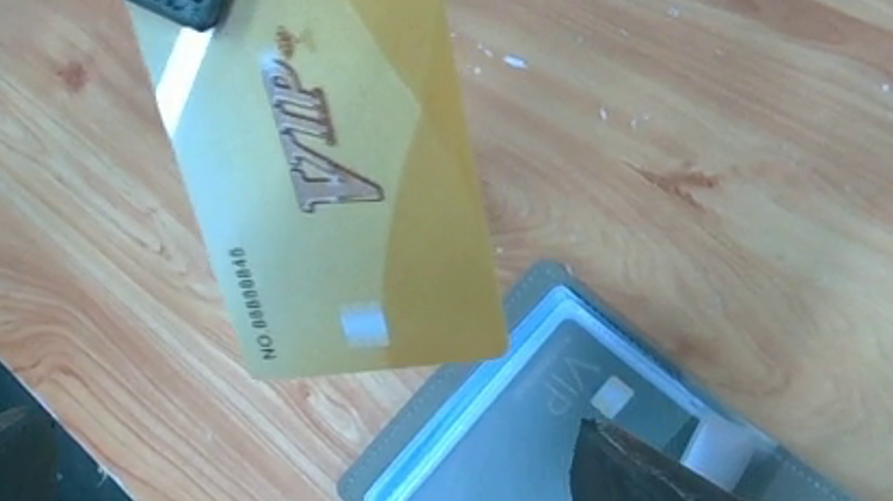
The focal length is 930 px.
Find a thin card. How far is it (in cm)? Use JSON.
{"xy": [306, 94], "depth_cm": 15.8}
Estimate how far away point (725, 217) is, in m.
0.287
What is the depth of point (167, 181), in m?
0.377
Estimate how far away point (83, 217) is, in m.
0.391
